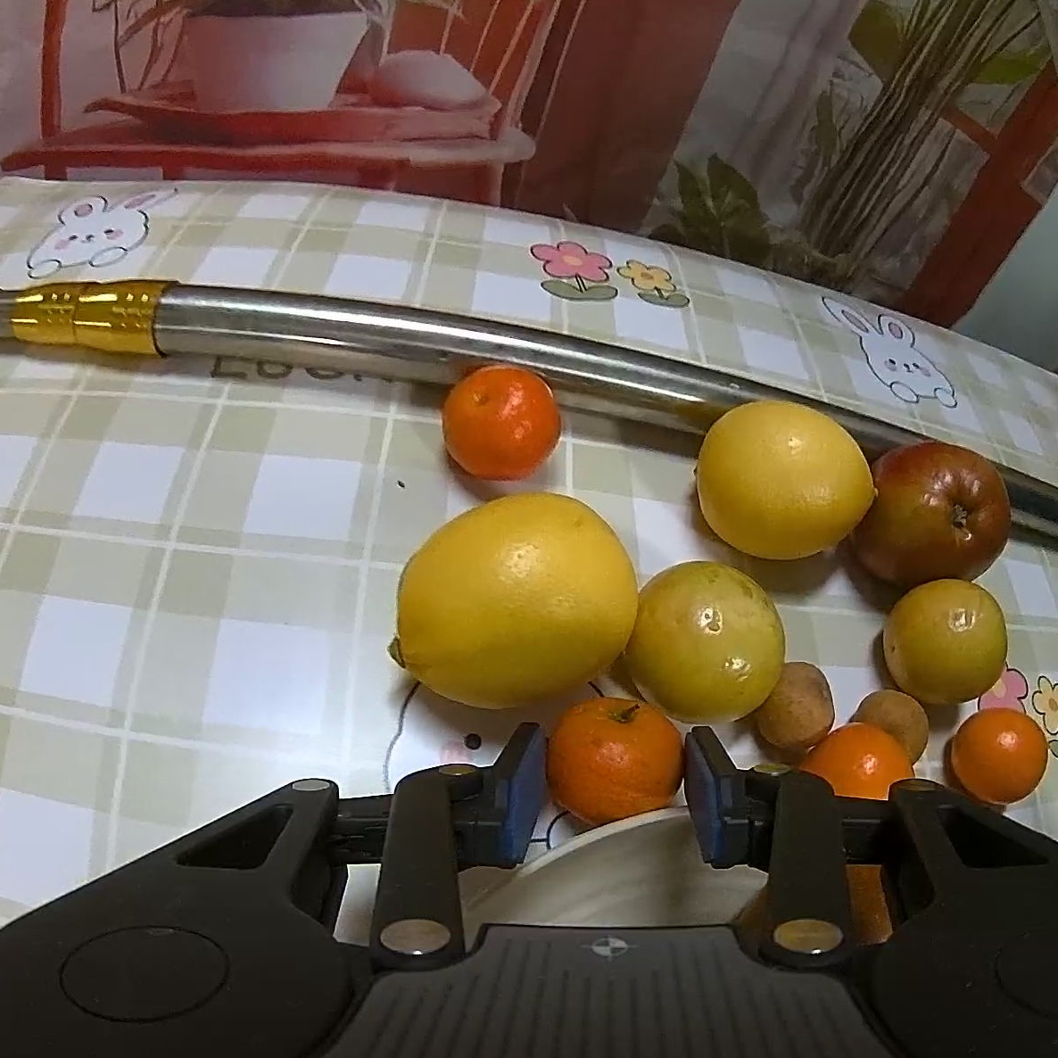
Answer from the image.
Q1. What's the minimum gripper opening that fits around the lemon, in cm?
A1. A gripper closing on the lemon needs an opening of about 6.2 centimeters.

Q2. How far is the red apple from me, looking through this camera, in cm?
A2. The distance from the camera to the red apple is 22.3 centimeters.

Q3. Which is the far one, the long steel pole or the big yellow citrus?
A3. Given the long steel pole and the big yellow citrus, the farther one from the lens is the long steel pole.

Q4. What's the range from the camera to the pale plate, in cm?
A4. Along the camera's viewing axis, the pale plate is 15.8 centimeters out.

Q5. Compute the norm of the vector from the red apple at (938, 510) to the tangerine at (616, 762). I need it in cm.
A5. A straight line from the red apple to the tangerine would be 15.0 centimeters long.

